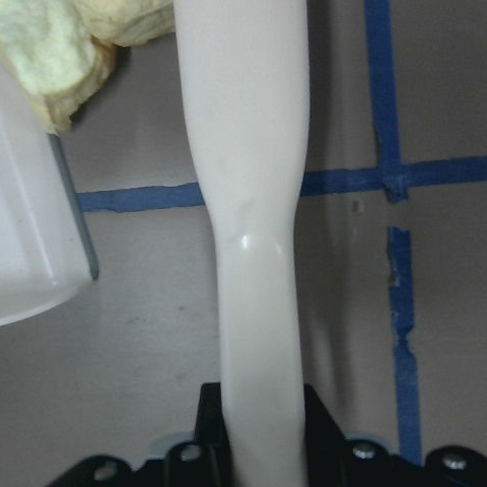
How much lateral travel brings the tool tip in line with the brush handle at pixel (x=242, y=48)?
Left: 0.6 cm.
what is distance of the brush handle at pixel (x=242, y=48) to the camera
13.0 cm.
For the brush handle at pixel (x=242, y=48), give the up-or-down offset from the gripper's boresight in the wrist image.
Up: 11.4 cm.
